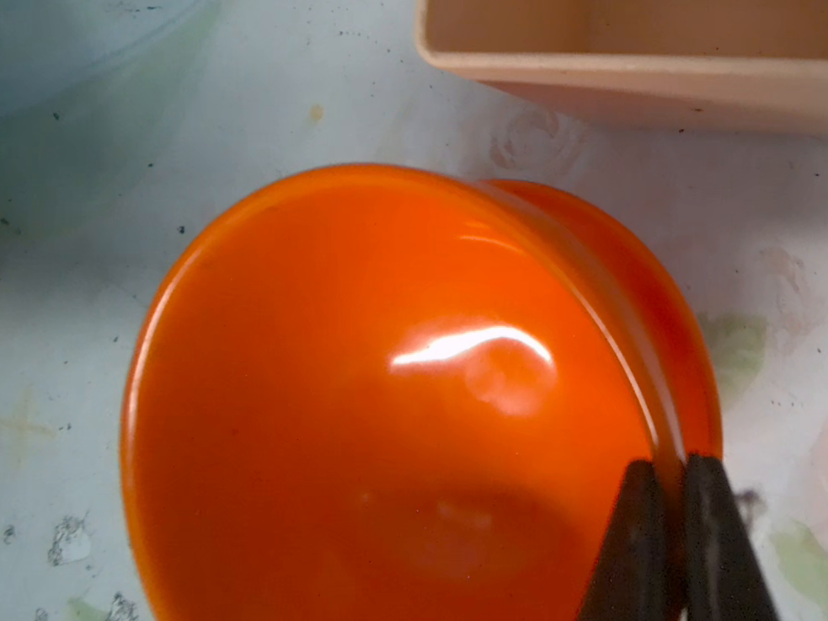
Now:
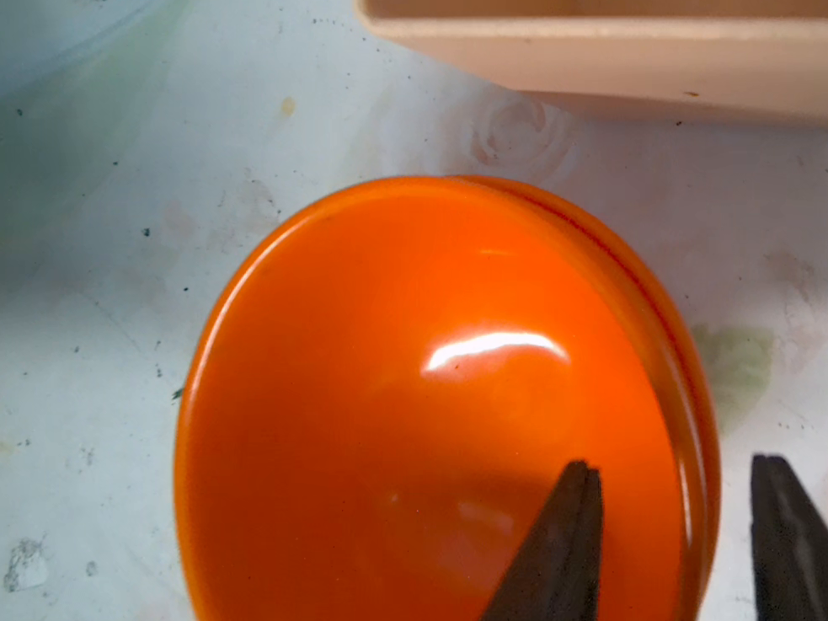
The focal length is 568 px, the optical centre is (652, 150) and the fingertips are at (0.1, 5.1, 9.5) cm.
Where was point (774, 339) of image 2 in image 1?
[767, 326]
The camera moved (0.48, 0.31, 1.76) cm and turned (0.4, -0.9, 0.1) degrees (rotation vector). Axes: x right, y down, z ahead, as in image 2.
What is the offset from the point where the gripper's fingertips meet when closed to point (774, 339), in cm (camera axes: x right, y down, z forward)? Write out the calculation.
In image 1: (767, 326)
Lens distortion: small
With the camera's turn undone = (767, 326) rotated by (-0.4, 0.9, -0.1) degrees = (777, 331)
Disparity in y = 331 - 339 = -8 px, too small to triangulate
Estimated depth ≈ 16.5 cm
Right of the camera ≈ 3.5 cm
Down from the camera ≈ 5.1 cm
Offset = (right, down, depth) - fingertips = (3.5, 5.1, 16.5) - (0.1, 5.1, 9.5) = (3.4, 0.0, 7.0) cm
Between the fingers? no
